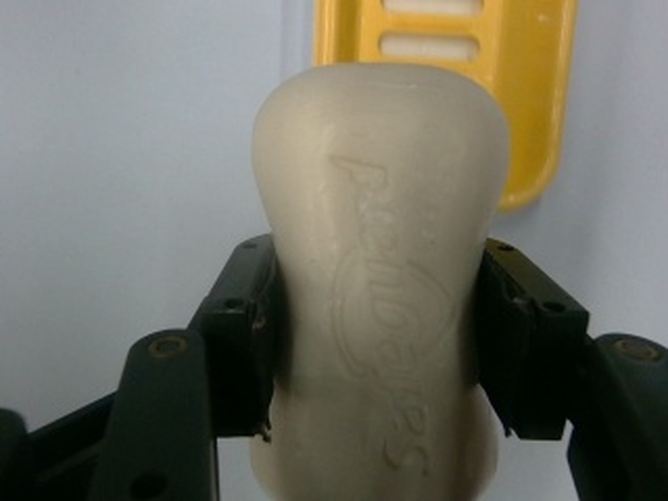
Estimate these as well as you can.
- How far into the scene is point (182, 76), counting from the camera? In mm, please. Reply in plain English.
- The distance from the camera to point (182, 76) is 191 millimeters.
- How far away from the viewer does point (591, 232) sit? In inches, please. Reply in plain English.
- Point (591, 232) lies at roughly 8.5 inches from the camera.
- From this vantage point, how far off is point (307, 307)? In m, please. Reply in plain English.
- Relative to the camera, point (307, 307) sits at a depth of 0.072 meters.
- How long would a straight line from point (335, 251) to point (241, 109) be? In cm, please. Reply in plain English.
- The vector from point (335, 251) to point (241, 109) has a length of 14.5 centimeters.
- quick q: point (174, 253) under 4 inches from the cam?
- No
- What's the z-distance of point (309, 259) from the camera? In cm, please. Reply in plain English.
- The camera sees point (309, 259) at a depth of 7.1 centimeters.
